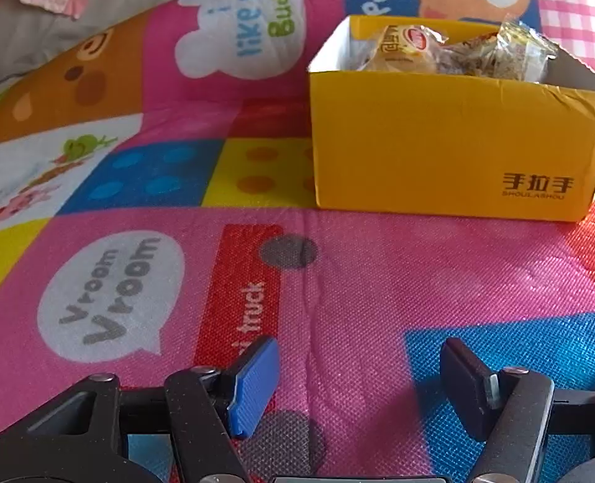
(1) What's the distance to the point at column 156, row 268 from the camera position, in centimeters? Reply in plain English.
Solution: Looking through the camera, the point at column 156, row 268 is about 21.2 centimeters away.
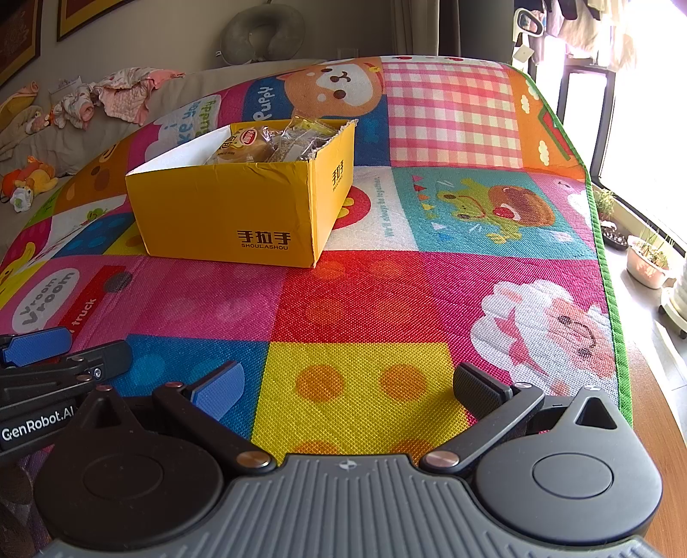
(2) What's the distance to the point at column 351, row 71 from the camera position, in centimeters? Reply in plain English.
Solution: Looking through the camera, the point at column 351, row 71 is about 38.8 centimeters away.
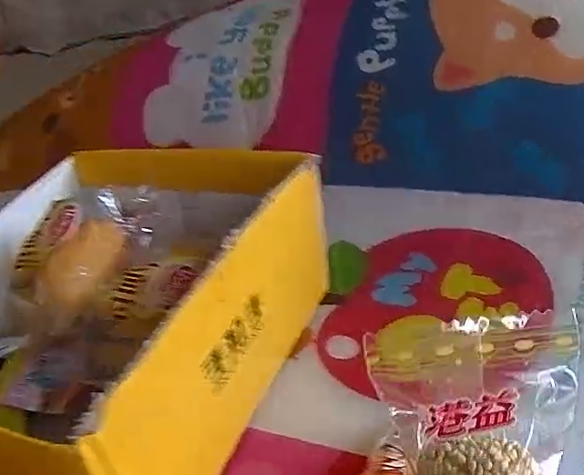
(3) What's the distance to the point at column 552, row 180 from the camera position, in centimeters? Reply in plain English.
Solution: Looking through the camera, the point at column 552, row 180 is about 37.5 centimeters away.
